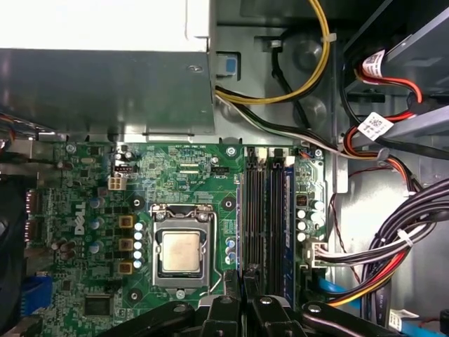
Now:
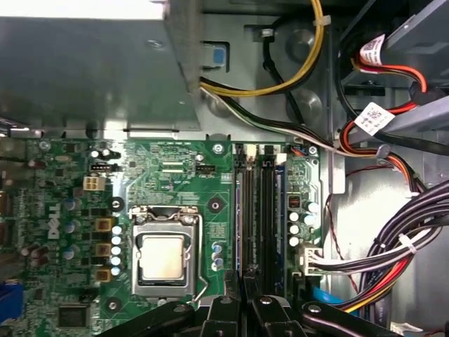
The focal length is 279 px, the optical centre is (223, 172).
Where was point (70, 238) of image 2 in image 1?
[95, 234]
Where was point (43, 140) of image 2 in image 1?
[70, 143]
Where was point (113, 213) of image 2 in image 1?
[134, 211]
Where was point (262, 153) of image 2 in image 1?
[271, 155]
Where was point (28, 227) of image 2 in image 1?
[56, 224]
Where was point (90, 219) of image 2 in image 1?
[113, 216]
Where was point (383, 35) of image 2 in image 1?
[383, 50]
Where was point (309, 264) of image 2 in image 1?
[316, 257]
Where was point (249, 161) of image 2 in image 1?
[260, 163]
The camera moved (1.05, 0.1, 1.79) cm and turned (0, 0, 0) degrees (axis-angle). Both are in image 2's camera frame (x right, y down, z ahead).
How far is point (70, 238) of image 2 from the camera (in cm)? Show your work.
In image 1: (95, 234)
Lens distortion: small
With the camera's turn undone = (95, 234) rotated by (0, 0, 0) degrees = (95, 234)
Parallax in x = 95 - 70 = 25 px
Pixels from centre = 95 - 223 = -128 px
Depth = (focal length * move right - pixels from centre * move ahead) / parallax = (279 * 1.05 - (-128) * 1.79) / 25 = (292.95 - (-229.12)) / 25 = 522.07 / 25 = 20.9 cm
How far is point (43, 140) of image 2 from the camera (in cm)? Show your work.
In image 1: (70, 143)
Lens distortion: small
With the camera's turn undone = (70, 143) rotated by (0, 0, 0) degrees = (70, 143)
Parallax in x = 70 - 43 = 27 px
Pixels from centre = 70 - 223 = -153 px
Depth = (focal length * move right - pixels from centre * move ahead) / parallax = (279 * 1.05 - (-153) * 1.79) / 27 = (292.95 - (-273.87)) / 27 = 566.82 / 27 = 21.0 cm
